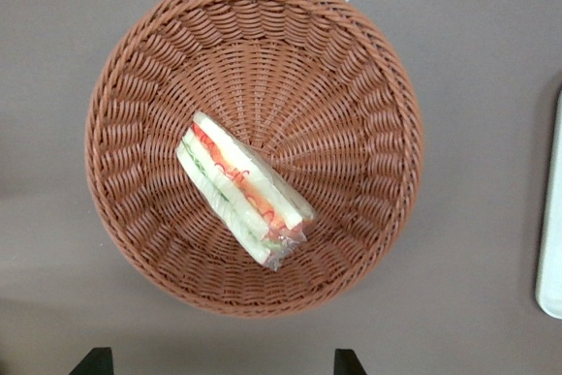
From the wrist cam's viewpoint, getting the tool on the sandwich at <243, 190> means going up.
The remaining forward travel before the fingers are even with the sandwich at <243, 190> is 13.7 cm.
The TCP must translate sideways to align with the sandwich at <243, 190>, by 0.5 cm right.
